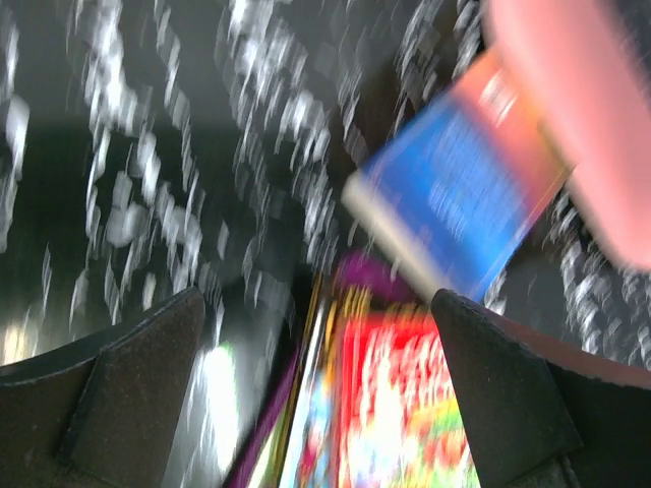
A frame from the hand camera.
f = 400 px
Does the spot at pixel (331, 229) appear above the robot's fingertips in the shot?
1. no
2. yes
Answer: 2
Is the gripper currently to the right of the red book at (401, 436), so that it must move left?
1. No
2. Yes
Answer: 1
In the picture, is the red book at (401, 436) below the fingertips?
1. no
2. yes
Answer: 2
